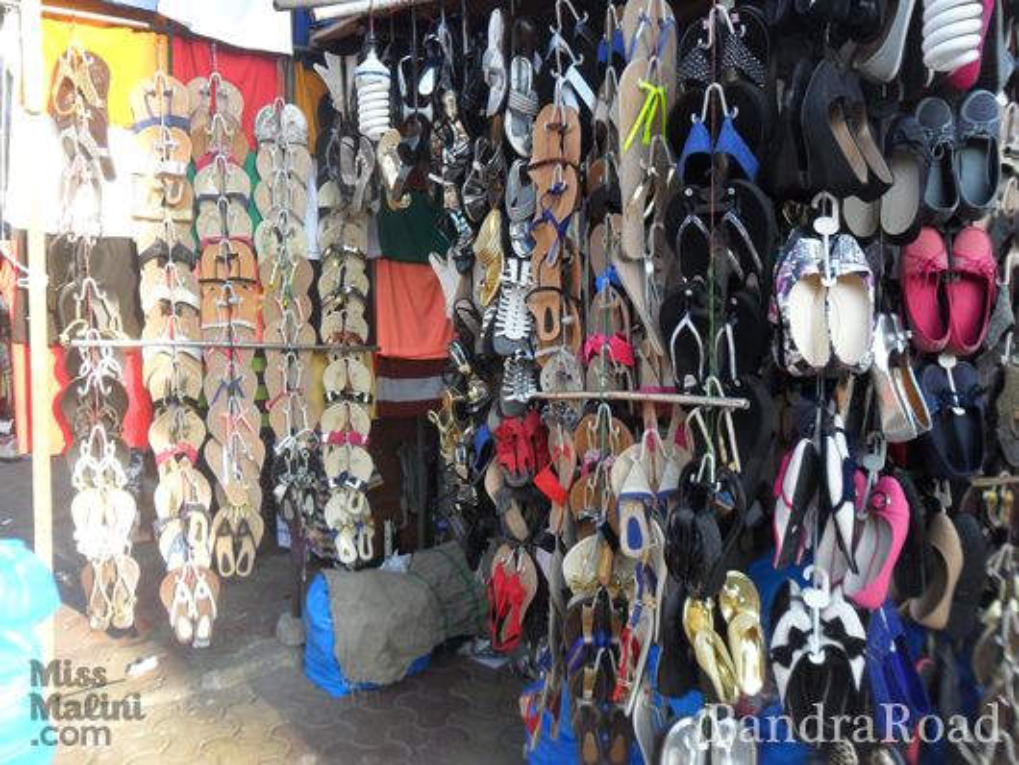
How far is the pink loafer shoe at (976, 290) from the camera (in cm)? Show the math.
Edges: (975, 225), (970, 355)
Actual size across the line of sight ≈ 28.4 cm
Size in the image = √((975 - 970)² + (355 - 225)²) = 130 px
Focal length ≈ 700 px
Depth = focal length × actual size / size in the image = 700 × 28.4 / 130 = 152.9 cm
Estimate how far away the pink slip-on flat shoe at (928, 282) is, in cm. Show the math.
Edges: (925, 226), (925, 352)
Actual size across the line of sight ≈ 27.7 cm
Size in the image = 352 - 226 = 126 px
Depth = focal length × actual size / size in the image = 700 × 27.7 / 126 = 153.9 cm
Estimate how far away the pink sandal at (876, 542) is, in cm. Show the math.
Edges: (899, 481), (860, 608)
Actual size across the line of sight ≈ 28.6 cm
Size in the image = √((899 - 860)² + (608 - 481)²) = 133 px
Depth = focal length × actual size / size in the image = 700 × 28.6 / 133 = 150.5 cm
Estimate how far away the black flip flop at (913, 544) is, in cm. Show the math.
Edges: (905, 472), (904, 600)
Actual size across the line of sight ≈ 28.3 cm
Size in the image = √((905 - 904)² + (600 - 472)²) = 128 px
Depth = focal length × actual size / size in the image = 700 × 28.3 / 128 = 154.8 cm
